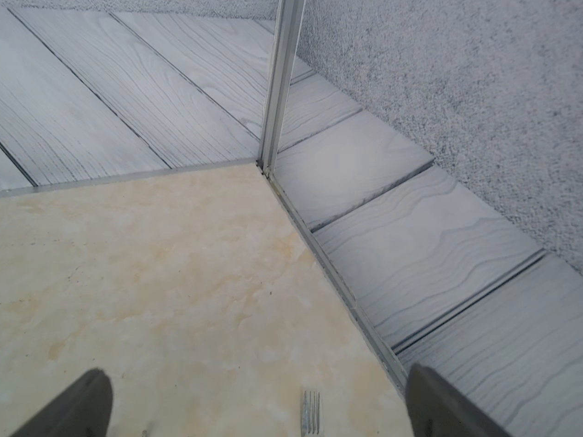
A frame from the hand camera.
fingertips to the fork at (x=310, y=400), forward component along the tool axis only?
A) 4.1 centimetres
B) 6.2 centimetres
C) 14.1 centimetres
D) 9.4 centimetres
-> C
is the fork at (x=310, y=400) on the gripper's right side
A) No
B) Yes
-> B
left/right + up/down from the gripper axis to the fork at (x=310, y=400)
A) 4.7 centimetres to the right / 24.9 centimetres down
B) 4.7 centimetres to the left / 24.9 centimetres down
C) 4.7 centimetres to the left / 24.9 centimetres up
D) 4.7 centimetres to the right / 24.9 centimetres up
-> A
